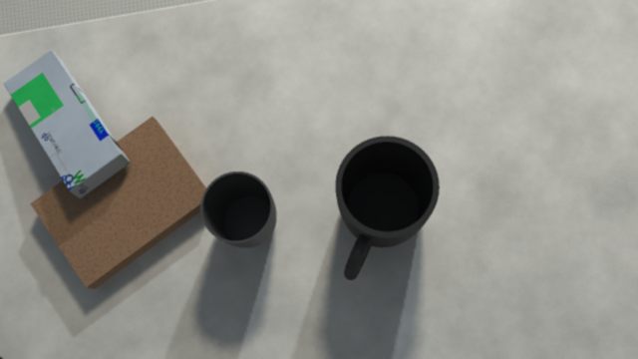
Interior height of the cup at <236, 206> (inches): 2.6
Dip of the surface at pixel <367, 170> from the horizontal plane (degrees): 86
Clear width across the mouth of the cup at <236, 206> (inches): 1.9
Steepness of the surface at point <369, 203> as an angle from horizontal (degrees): 0
